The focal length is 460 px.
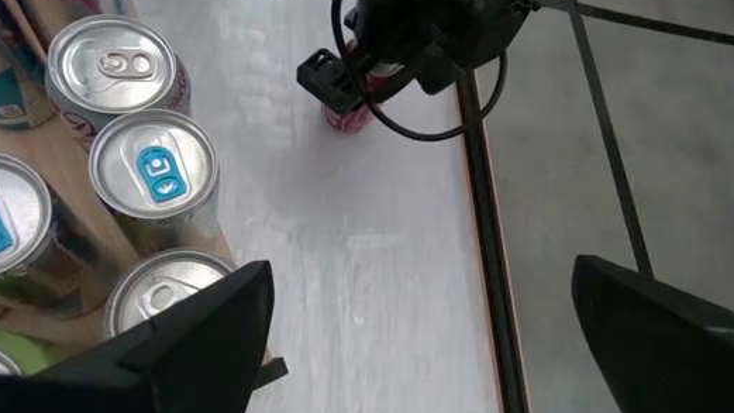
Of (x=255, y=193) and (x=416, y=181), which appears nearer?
(x=255, y=193)

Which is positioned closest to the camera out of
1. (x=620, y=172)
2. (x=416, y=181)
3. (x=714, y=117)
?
(x=416, y=181)

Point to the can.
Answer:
(347, 117)

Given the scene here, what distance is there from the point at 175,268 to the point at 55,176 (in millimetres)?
171

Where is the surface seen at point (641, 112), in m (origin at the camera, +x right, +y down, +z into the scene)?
(1.257, -0.432, 2.050)

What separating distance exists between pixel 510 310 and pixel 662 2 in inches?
103.64

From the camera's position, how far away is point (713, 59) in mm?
2362

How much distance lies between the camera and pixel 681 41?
2327 mm

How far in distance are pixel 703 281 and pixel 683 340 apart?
2.220 m

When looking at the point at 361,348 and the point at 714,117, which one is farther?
the point at 714,117

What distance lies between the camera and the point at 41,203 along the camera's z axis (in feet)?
0.592

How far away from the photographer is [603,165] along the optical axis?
1.866m

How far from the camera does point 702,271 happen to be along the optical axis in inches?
72.49

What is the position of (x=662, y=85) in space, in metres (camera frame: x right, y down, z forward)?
(1.431, -0.585, 2.161)

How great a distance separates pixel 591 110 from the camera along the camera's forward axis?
1.950 metres

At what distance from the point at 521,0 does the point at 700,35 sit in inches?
110.51

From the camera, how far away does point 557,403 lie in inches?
57.23

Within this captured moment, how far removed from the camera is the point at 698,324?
0.073 metres
